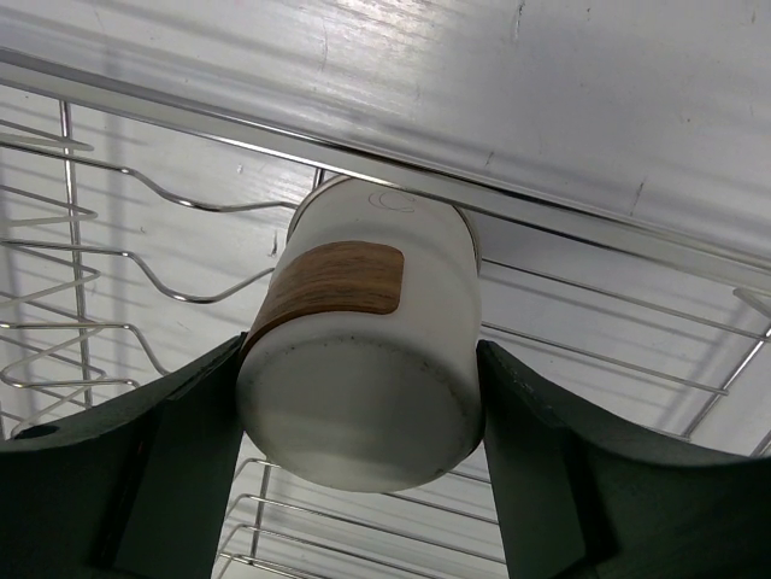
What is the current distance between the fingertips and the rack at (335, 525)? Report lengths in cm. 22.3
